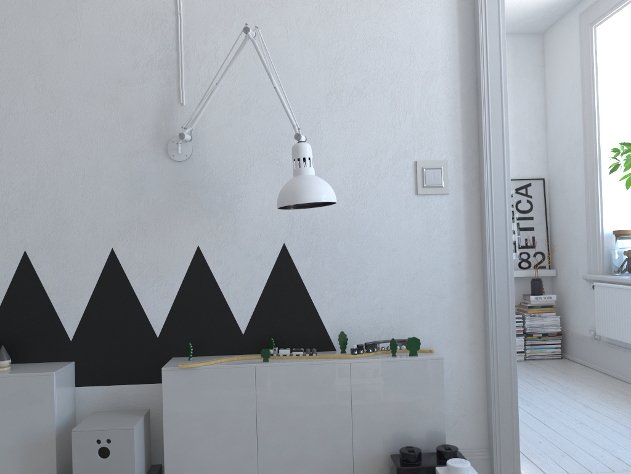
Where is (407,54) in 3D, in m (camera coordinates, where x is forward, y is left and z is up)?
(2.09, -0.35, 0.71)

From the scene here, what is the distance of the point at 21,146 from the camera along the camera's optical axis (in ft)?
6.60

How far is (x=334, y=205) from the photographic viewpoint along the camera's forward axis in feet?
6.78

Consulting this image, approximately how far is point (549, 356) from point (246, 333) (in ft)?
11.6

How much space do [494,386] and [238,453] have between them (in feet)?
3.16

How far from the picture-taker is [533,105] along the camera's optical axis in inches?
197

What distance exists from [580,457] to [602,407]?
905 mm

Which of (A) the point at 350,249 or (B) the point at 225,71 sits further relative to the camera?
(A) the point at 350,249

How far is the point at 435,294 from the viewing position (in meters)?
2.08

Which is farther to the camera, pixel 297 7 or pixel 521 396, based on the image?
pixel 521 396

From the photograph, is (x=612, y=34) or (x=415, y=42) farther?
(x=612, y=34)

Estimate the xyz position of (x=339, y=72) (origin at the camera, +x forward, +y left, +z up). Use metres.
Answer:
(2.08, -0.09, 0.64)

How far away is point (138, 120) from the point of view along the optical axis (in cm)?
203

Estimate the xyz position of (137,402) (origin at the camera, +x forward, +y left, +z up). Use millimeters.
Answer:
(2020, 657, -593)

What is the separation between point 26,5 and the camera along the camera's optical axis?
202 centimetres

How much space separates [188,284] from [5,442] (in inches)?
30.9

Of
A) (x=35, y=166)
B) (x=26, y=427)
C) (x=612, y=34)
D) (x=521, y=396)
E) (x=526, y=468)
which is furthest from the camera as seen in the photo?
(x=612, y=34)

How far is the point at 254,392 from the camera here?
187cm

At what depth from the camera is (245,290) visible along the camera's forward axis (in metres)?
2.05

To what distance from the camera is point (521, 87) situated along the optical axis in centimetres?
501

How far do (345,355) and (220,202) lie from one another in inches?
28.6

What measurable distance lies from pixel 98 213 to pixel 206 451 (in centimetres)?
94

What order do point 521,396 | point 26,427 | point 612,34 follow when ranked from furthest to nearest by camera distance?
point 612,34
point 521,396
point 26,427
